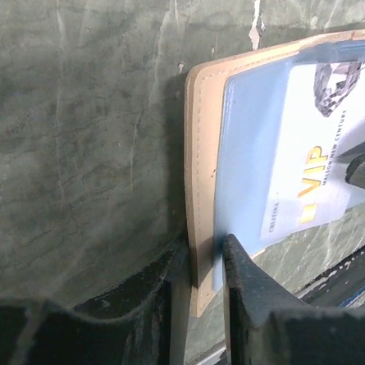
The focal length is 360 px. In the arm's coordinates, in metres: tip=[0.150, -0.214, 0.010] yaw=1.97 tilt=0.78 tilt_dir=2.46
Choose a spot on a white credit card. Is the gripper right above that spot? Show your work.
White credit card: pixel (321, 154)
Where the gripper would land: (206, 238)
Gap right in the picture: about 0.058 m
Gap up in the picture: about 0.025 m
Picture right, in the arm's axes = (cos(yaw), sin(yaw)) = (cos(1.97), sin(1.97)) = (-0.389, 0.921)
Picture up, in the arm's axes = (-sin(yaw), cos(yaw)) = (-0.921, -0.389)
Move = gap right * picture right + gap up * picture up = 0.058 * (-0.389, 0.921) + 0.025 * (-0.921, -0.389) = (-0.046, 0.044) m
New position = tip + move = (0.150, -0.214) + (-0.046, 0.044) = (0.104, -0.170) m
Length of the move = sqrt((-0.046)^2 + 0.044^2) = 0.064 m
Lined up (within 0.02 m)? 0.064 >= 0.02, so no
